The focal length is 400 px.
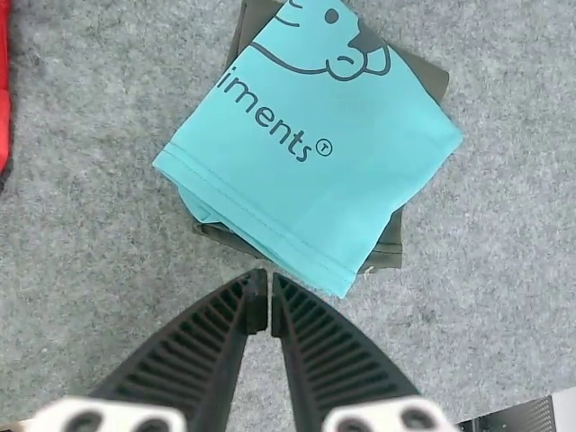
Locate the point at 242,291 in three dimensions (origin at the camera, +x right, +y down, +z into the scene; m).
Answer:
(-0.017, 0.023, 0.127)

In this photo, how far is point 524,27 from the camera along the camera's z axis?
347 mm

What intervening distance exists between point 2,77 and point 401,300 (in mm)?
317

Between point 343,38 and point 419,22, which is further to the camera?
point 419,22

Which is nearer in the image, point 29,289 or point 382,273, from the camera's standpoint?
point 29,289

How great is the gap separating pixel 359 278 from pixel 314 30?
18.4 centimetres

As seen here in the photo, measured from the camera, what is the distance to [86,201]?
0.265 metres

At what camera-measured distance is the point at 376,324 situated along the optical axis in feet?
1.076

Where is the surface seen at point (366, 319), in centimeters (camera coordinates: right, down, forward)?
(5.6, 8.2, 32.6)

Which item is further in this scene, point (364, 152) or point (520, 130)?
point (520, 130)

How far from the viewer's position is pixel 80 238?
265 millimetres

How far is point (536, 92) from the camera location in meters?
0.354

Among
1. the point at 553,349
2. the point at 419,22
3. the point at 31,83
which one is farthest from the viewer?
the point at 553,349

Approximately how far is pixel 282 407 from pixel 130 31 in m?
0.286

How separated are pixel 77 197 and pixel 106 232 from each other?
0.028 meters

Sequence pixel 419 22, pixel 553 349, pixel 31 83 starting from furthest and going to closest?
pixel 553 349 > pixel 419 22 > pixel 31 83

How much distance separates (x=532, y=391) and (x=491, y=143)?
0.747 ft

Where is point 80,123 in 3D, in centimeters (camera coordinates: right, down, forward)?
(-13.9, -6.0, 26.2)

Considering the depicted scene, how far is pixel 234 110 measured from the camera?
250 millimetres

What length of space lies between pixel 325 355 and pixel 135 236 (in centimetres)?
21.3

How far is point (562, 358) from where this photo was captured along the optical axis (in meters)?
0.378

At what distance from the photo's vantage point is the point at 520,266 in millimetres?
361

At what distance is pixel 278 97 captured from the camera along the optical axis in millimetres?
260
